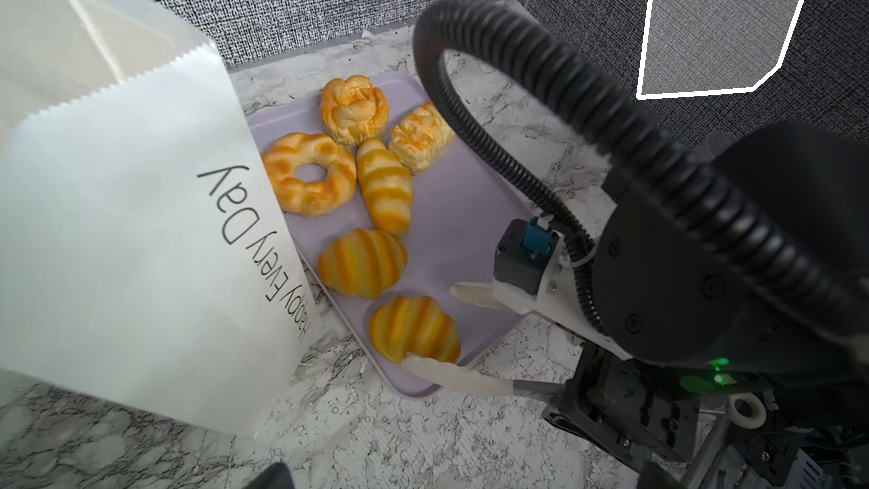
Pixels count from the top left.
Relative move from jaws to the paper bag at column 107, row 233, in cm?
left 11.3 cm, then up 5.0 cm, then forward 4.7 cm
